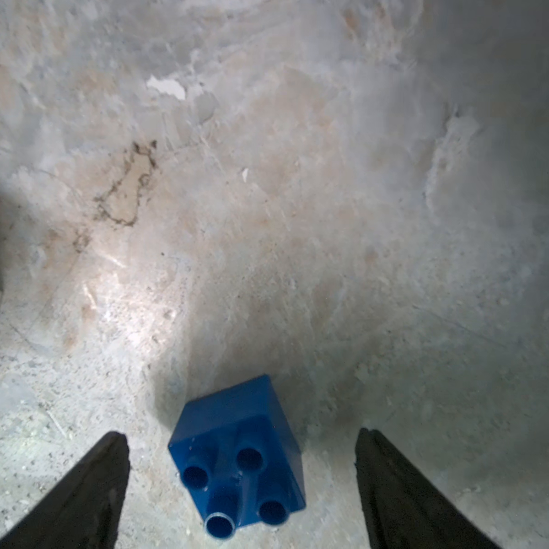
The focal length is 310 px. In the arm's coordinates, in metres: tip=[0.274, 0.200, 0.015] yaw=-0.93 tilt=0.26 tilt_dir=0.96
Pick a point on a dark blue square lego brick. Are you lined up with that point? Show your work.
Dark blue square lego brick: pixel (233, 447)
Where the gripper would land: (238, 447)
Gap right in the image ≈ -0.002 m
Gap up in the image ≈ 0.006 m
Image right, in the arm's axes = (cos(yaw), sin(yaw)) = (cos(-0.93), sin(-0.93)) = (0.598, -0.802)
Image up, in the arm's axes = (-sin(yaw), cos(yaw)) = (0.802, 0.598)
Move = gap right × image right + gap up × image up = -0.002 × (0.598, -0.802) + 0.006 × (0.802, 0.598) = (0.004, 0.005) m
Goal = tip + move = (0.274, 0.200) + (0.004, 0.005) = (0.278, 0.205) m
Length of the move = √(0.004² + 0.005²) = 0.006 m
Lined up (within 0.02 m)? 0.006 < 0.02, so yes
